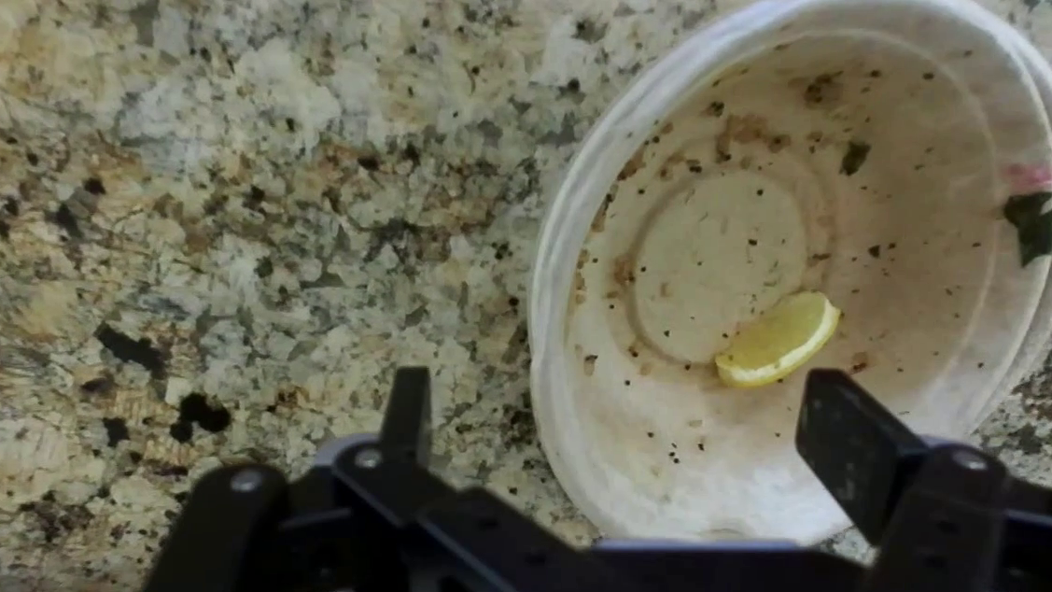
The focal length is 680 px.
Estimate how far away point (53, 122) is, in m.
0.257
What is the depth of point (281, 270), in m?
0.288
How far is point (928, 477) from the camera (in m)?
0.109
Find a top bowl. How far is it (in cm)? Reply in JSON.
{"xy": [720, 252], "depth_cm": 28.0}
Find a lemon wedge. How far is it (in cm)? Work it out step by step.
Pixel: (777, 341)
Edge pixels: (722, 381), (832, 303)
Apparent span = sqrt((832 - 722)**2 + (381 - 303)**2) = 135 px
Physical span ~ 5.5 cm
Depth = focal length * physical span / apparent span = 680 * 5.5 / 135 = 27.7 cm
